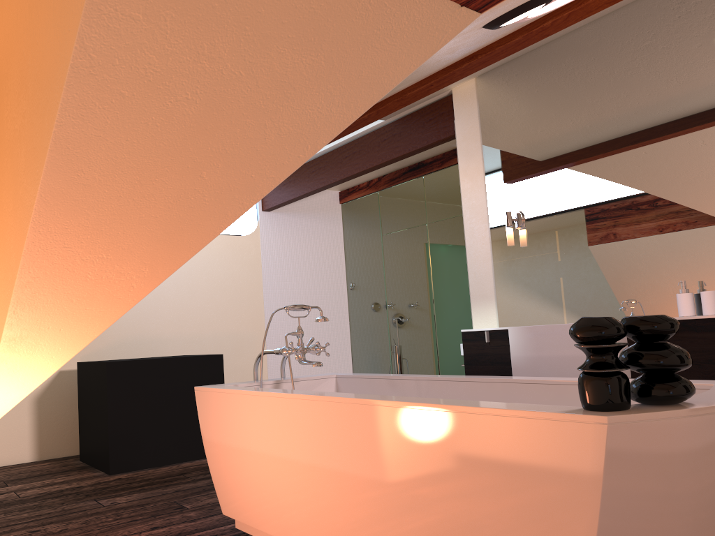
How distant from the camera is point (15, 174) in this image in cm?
159

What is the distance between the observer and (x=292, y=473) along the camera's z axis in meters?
2.25

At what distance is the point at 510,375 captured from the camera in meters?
3.42

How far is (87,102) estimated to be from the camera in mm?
1229

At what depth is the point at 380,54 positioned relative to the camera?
4.59 ft

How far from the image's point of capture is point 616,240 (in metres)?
3.31

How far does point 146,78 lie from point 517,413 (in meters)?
1.08

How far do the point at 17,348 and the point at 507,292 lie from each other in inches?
111

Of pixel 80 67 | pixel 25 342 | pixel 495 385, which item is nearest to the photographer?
pixel 80 67

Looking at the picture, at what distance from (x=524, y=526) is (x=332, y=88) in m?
1.11

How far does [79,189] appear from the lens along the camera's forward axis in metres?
1.41

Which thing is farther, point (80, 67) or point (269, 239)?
point (269, 239)

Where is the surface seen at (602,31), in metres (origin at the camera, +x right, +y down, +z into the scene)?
(1.35, -1.44, 3.41)

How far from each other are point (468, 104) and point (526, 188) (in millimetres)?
819

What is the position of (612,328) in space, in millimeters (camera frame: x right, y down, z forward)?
(543, 76, 1321)

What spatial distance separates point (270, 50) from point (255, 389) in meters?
1.56

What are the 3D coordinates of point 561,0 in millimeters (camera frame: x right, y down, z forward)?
(694, -997, 2109)

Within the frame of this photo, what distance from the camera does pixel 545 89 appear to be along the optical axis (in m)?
3.69

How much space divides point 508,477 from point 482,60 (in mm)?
1986

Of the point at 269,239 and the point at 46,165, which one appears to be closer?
the point at 46,165

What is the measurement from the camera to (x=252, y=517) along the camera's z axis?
2545 mm

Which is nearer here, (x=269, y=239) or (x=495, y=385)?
(x=495, y=385)

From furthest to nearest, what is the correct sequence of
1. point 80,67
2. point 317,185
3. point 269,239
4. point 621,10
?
point 269,239 → point 317,185 → point 621,10 → point 80,67
